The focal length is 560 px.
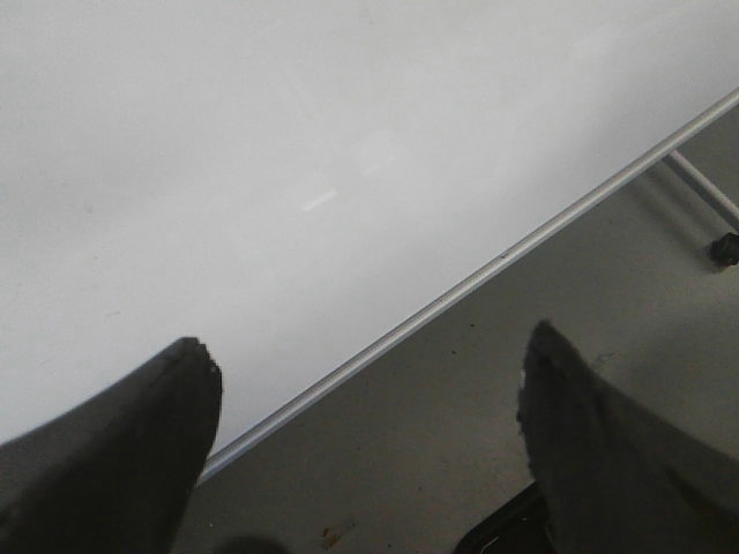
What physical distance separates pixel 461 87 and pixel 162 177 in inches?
7.88

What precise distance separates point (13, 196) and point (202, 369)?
235 mm

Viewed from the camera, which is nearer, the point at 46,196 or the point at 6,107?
the point at 6,107

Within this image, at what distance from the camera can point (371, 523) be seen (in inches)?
40.59

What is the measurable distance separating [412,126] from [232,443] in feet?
0.898

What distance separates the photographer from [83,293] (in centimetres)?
32.5

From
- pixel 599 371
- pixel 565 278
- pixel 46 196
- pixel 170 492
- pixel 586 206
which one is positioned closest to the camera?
pixel 170 492

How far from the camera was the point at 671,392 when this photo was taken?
1.088m

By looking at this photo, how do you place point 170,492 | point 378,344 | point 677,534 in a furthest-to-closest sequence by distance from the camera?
point 378,344, point 170,492, point 677,534

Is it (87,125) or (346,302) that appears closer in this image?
(87,125)

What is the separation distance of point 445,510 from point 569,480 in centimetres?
104.0

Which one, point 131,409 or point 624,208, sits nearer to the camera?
point 131,409

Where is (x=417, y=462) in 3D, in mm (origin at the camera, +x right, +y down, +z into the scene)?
(88, 396, 1068)

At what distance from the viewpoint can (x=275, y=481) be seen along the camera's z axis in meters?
1.068

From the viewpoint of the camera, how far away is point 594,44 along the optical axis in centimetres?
41.7

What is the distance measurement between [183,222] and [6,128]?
98mm

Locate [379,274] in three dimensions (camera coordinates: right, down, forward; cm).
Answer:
(0.7, 1.7, 42.6)

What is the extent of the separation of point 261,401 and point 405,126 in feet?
0.754

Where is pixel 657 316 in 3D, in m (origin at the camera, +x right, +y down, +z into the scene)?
(0.576, 0.131, 1.144)

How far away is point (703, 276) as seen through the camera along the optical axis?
1.168 metres

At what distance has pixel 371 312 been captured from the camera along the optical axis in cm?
44.1

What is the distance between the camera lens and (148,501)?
0.283 ft

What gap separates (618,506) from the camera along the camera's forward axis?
0.079 metres
